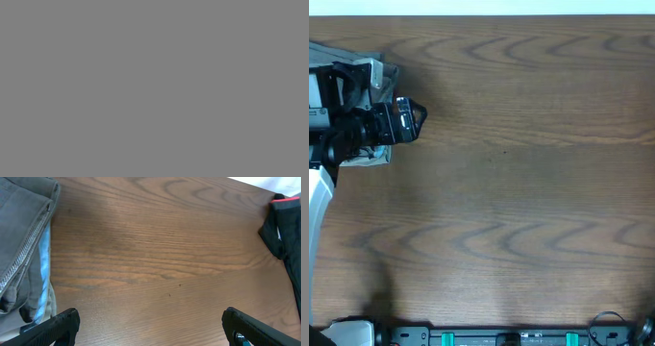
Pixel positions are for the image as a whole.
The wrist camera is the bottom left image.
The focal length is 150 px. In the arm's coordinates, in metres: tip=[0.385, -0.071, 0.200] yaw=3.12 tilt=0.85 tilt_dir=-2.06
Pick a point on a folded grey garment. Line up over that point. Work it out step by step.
Folded grey garment: pixel (21, 233)
Spot straight below the gripper: (97, 308)
Offset right in the picture ≈ -0.113 m
Offset up in the picture ≈ 0.091 m
Picture right, in the arm's axes = (cos(yaw), sin(yaw)) = (cos(3.12), sin(3.12)) = (-1.000, 0.022)
Picture up, in the arm's axes = (-sin(yaw), cos(yaw)) = (-0.022, -1.000)
Move = offset right × picture right + offset up × picture up = -0.113 × (-1.000, 0.022) + 0.091 × (-0.022, -1.000) = (0.111, -0.093) m
New position = tip + move = (0.385, -0.071) + (0.111, -0.093) = (0.496, -0.164) m
Length of the move = √(0.111² + (-0.093)²) = 0.145 m
Lined up already (within 0.02 m)? 0.145 ≥ 0.02, so no
